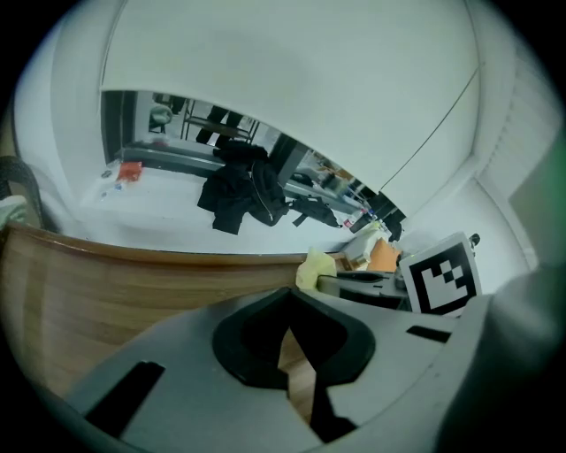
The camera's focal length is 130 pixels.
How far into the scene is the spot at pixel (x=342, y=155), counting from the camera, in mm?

636

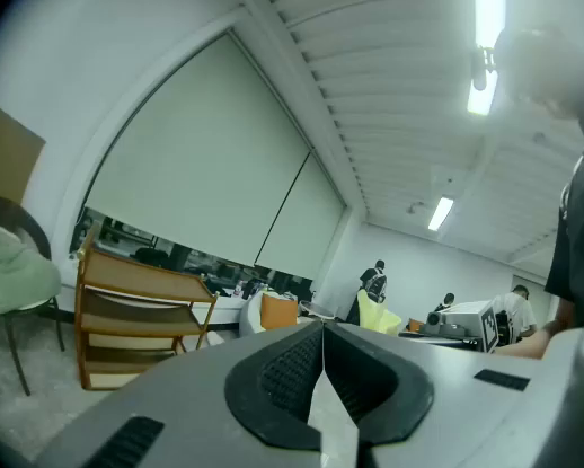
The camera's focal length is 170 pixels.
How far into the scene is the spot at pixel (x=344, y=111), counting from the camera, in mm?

1840

